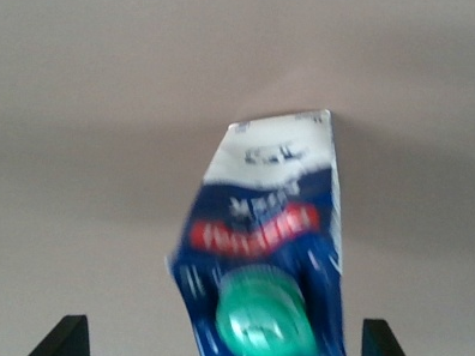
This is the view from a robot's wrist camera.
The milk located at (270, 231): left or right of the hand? right
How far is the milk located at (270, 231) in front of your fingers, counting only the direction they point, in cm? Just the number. 5.0
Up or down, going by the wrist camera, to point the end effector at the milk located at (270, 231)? up
